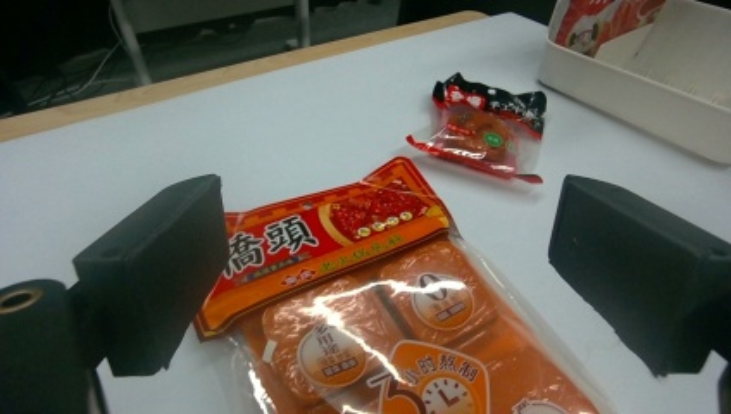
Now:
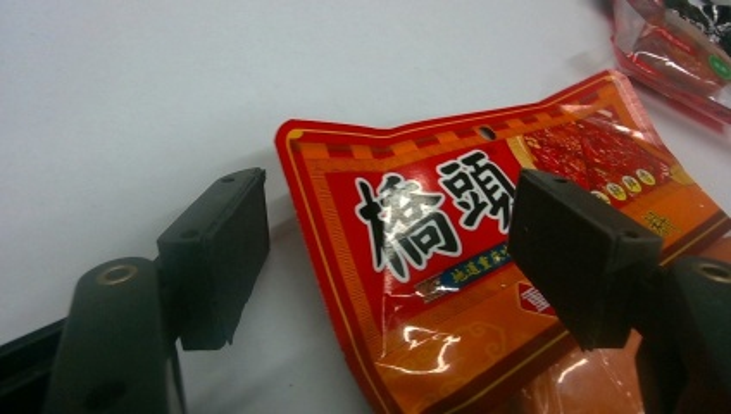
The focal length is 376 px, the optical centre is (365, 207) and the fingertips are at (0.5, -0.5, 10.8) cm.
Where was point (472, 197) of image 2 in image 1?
[280, 238]
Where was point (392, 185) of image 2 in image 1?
[238, 237]
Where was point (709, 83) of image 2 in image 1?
[481, 152]
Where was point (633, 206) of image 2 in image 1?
[385, 232]
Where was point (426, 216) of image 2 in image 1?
[250, 249]
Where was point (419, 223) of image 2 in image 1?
[246, 253]
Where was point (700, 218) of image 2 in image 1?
[425, 233]
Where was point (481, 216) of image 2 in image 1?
[281, 247]
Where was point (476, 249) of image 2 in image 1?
[272, 262]
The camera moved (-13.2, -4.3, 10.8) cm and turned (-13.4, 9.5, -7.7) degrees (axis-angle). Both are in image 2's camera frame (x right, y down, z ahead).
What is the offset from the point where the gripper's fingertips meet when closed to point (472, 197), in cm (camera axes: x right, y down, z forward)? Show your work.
Same point in image 1: (280, 238)
Lens distortion: small
With the camera's turn undone = (280, 238) rotated by (13.4, -9.5, 7.7) degrees = (212, 132)
Shift in x = 212 - 472 = -260 px
Pixels from centre = 212 - 365 = -153 px
Depth = (focal length × move right - pixels from centre × move ahead) / shift = (376 × (-13.2) - (-153) × 10.8) / (-260) = (-4963.2 - (-1652.4)) / (-260) = -3310.8 / (-260) = 12.7 cm
Right of the camera = (x - centre x) × depth / focal length = (472 - 365) × 12.7 / 376 = 3.6 cm
Down from the camera = (y - centre y) × depth / focal length = (197 - 207) × 12.7 / 376 = -0.3 cm
Offset = (right, down, depth) - fingertips = (3.6, -0.3, 12.7) - (0.5, -0.5, 10.8) = (3.1, 0.2, 1.9) cm
If I closed now, would that point be between the fingertips? no
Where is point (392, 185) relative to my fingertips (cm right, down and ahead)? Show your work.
Same point in image 1: (238, 237)
Lens distortion: small
With the camera's turn undone = (238, 237) rotated by (13.4, -9.5, 7.7) degrees = (164, 124)
Shift in x = 164 - 392 = -228 px
Pixels from centre = 164 - 365 = -201 px
Depth = (focal length × move right - pixels from centre × move ahead) / shift = (376 × (-13.2) - (-201) × 10.8) / (-228) = (-4963.2 - (-2170.8)) / (-228) = -2792.4 / (-228) = 12.2 cm
Right of the camera = (x - centre x) × depth / focal length = (392 - 365) × 12.2 / 376 = 0.9 cm
Down from the camera = (y - centre y) × depth / focal length = (185 - 207) × 12.2 / 376 = -0.7 cm
Offset = (right, down, depth) - fingertips = (0.9, -0.7, 12.2) - (0.5, -0.5, 10.8) = (0.4, -0.2, 1.4) cm
If I closed now, would that point be between the fingertips? maybe
